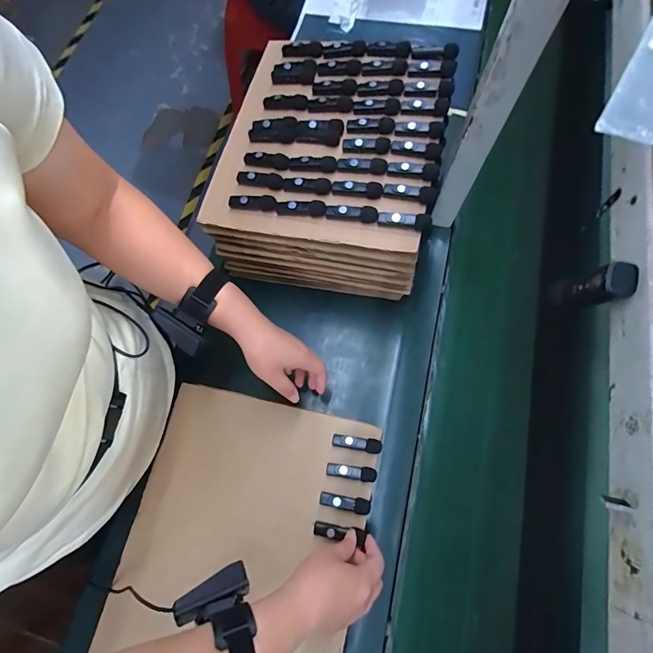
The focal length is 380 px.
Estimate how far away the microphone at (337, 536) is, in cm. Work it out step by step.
Edge pixels: (314, 524), (365, 541)
Physical size parallel to the image plane ≈ 6.7 cm
Size in the image = sqrt((365 - 314)^2 + (541 - 524)^2) = 54 px
Distance from the camera = focal length * physical size / size in the image = 380 * 6.7 / 54 = 47.1 cm
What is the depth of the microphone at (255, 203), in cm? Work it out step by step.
Edge pixels: (228, 203), (277, 203)
Physical size parallel to the image plane ≈ 6.4 cm
Size in the image = 277 - 228 = 49 px
Distance from the camera = focal length * physical size / size in the image = 380 * 6.4 / 49 = 49.6 cm
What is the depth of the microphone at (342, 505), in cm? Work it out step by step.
Edge pixels: (319, 498), (370, 508)
Physical size parallel to the image plane ≈ 6.7 cm
Size in the image = sqrt((370 - 319)^2 + (508 - 498)^2) = 52 px
Distance from the camera = focal length * physical size / size in the image = 380 * 6.7 / 52 = 49.0 cm
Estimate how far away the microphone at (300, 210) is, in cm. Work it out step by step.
Edge pixels: (275, 208), (326, 208)
Physical size parallel to the image plane ≈ 6.5 cm
Size in the image = 326 - 275 = 51 px
Distance from the camera = focal length * physical size / size in the image = 380 * 6.5 / 51 = 48.4 cm
